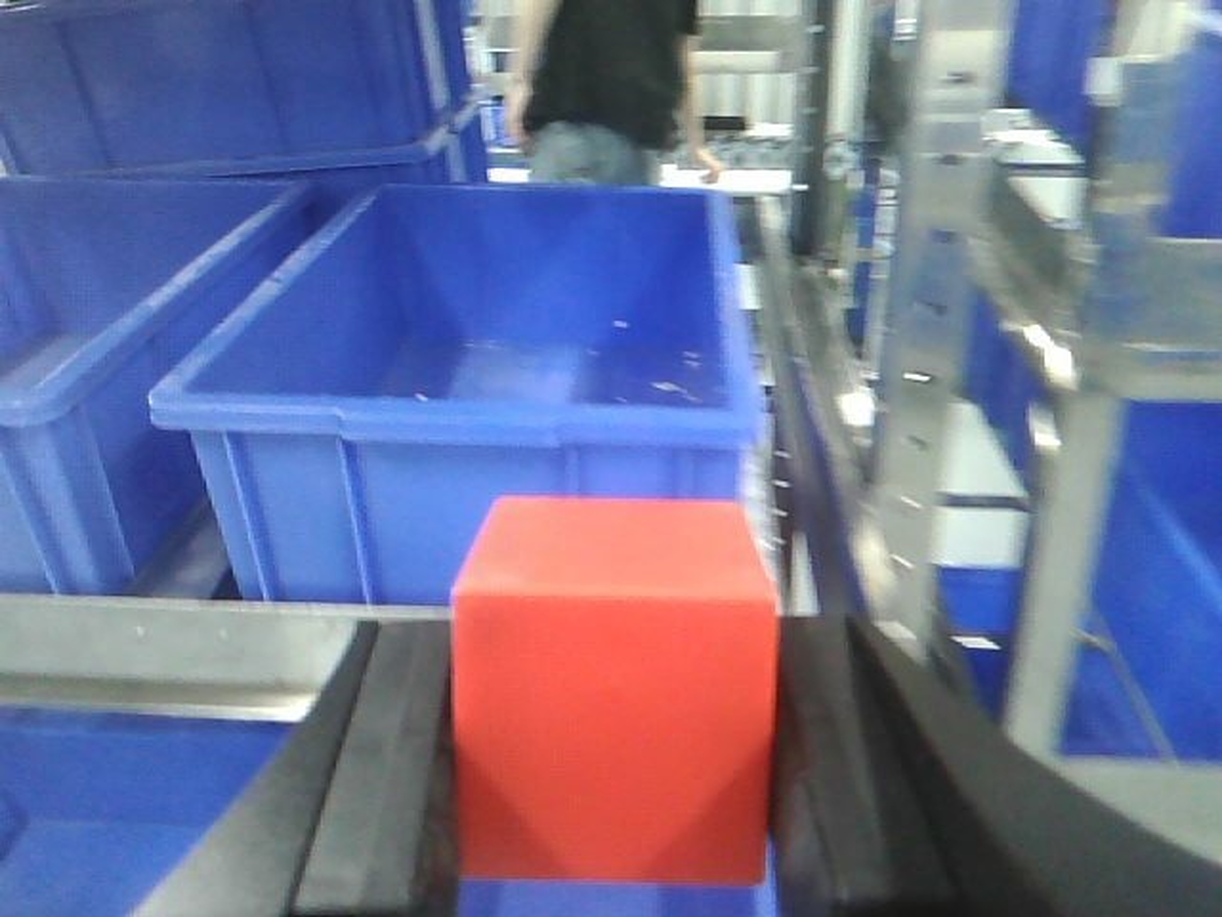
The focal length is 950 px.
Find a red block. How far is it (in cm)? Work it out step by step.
Location: (615, 667)
Endpoints: (453, 689), (776, 695)
Size in pixels = √((776 − 453)² + (695 − 689)²) = 323 px
Real size ≈ 3.4 cm
Depth = focal length × real size ÷ size in pixels = 950 × 3.4 ÷ 323 = 10.0 cm
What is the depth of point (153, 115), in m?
0.931
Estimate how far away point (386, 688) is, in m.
0.098
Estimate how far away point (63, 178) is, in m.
0.944
